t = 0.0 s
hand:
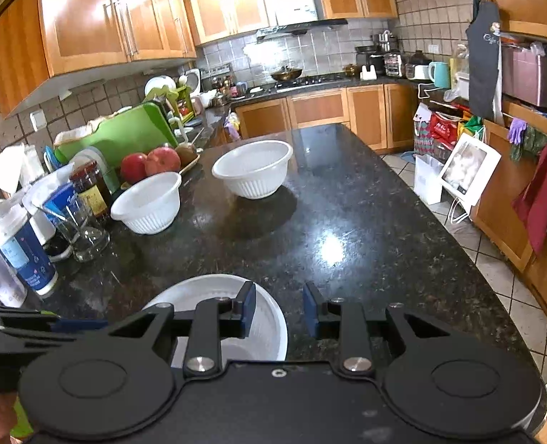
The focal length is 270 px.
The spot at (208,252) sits 33.1 centimeters from the camera.
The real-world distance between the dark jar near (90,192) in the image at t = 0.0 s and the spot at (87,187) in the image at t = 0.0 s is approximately 1.0 centimeters.
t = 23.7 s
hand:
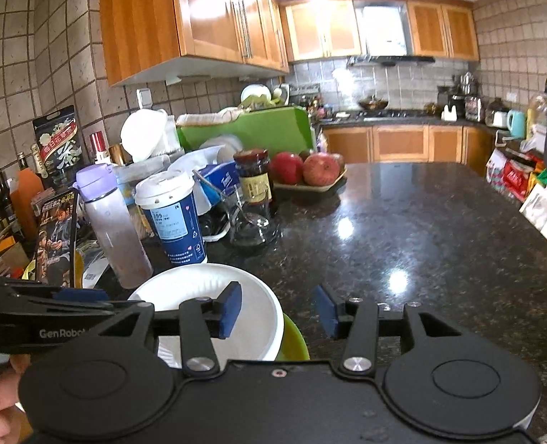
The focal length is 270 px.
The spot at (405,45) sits 208.0 centimeters from the camera.
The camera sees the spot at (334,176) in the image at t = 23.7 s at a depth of 57.0 centimeters.
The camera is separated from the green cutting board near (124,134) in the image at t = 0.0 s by 63.7 centimeters.
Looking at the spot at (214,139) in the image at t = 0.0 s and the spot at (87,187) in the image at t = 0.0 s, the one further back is the spot at (214,139) in the image at t = 0.0 s.
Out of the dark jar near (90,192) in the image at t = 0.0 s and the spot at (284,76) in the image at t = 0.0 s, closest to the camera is the dark jar near (90,192) in the image at t = 0.0 s.
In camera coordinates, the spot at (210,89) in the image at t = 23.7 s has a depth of 156.4 centimeters.
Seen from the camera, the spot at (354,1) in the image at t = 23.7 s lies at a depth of 197.5 centimeters.
